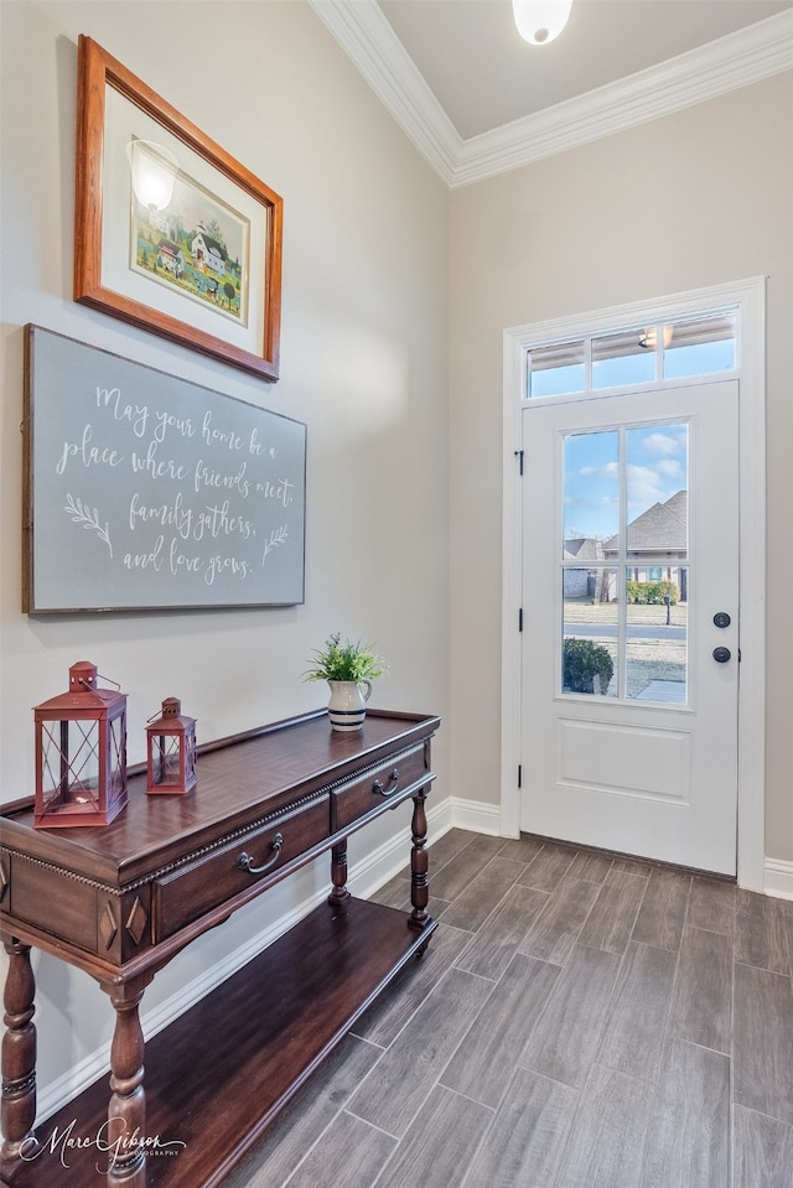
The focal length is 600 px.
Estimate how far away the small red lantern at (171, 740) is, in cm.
127.4
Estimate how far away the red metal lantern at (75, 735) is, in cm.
115.1
